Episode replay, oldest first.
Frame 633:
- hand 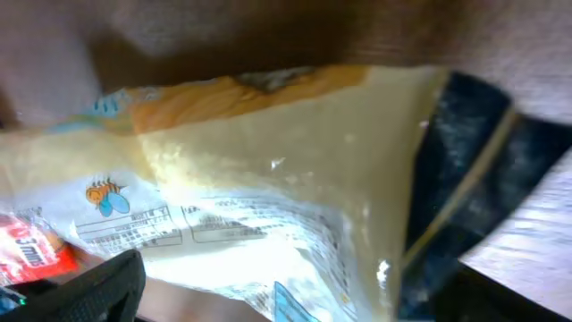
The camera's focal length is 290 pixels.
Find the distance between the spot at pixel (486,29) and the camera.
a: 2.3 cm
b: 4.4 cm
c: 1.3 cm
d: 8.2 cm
d
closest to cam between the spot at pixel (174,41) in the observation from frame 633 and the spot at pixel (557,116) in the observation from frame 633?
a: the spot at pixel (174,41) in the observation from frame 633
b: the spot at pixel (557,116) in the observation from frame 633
b
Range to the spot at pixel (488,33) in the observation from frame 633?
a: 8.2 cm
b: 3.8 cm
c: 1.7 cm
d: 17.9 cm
a
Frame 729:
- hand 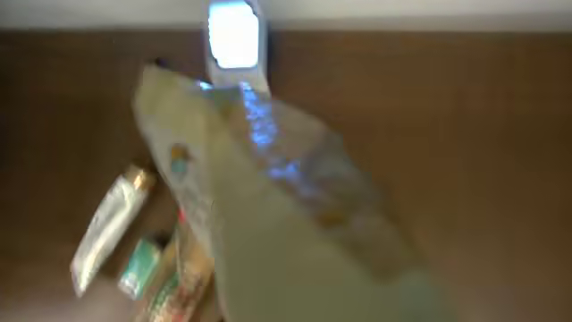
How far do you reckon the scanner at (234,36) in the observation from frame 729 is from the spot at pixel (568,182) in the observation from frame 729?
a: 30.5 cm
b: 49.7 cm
b
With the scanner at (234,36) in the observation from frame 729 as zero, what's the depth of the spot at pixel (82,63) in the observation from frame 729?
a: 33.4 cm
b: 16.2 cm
b
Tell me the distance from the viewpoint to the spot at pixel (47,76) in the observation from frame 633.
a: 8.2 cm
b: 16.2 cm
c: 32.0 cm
b
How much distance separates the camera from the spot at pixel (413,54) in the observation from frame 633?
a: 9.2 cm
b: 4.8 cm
a
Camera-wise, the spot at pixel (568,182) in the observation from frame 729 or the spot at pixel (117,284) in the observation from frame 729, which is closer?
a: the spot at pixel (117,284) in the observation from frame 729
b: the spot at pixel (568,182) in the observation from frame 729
b
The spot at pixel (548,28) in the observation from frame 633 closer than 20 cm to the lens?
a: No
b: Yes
b
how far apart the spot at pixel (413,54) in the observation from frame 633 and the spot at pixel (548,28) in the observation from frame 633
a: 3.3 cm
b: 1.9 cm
a
